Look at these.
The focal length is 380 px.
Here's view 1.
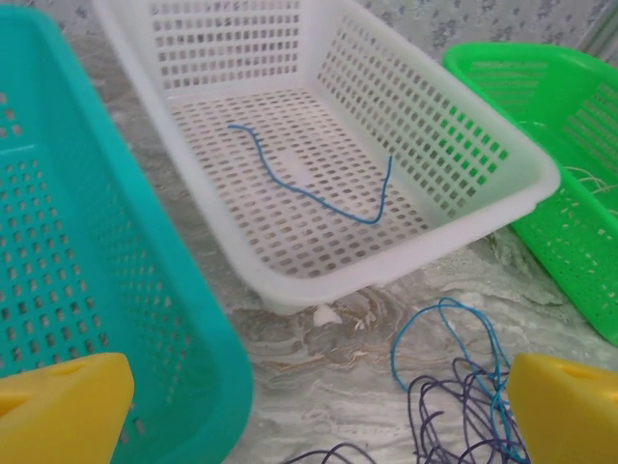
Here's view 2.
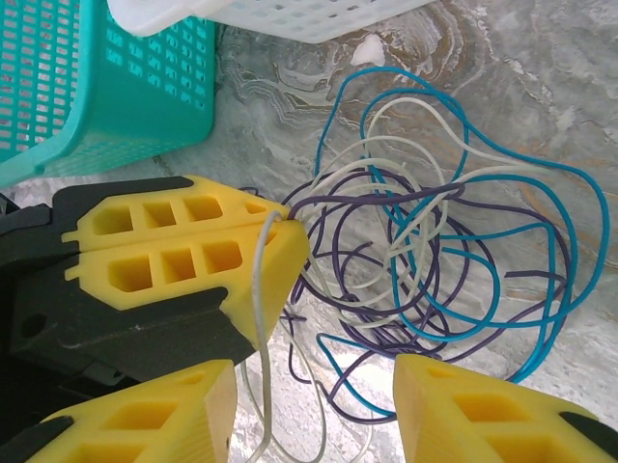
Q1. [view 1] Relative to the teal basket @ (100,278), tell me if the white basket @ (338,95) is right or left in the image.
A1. right

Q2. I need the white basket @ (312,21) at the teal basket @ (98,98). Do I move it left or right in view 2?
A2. left

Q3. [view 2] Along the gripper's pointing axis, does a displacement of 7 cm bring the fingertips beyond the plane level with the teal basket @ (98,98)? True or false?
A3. false

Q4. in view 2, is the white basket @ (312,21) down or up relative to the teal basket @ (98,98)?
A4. up

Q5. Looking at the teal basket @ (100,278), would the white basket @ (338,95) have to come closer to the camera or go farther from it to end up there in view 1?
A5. closer

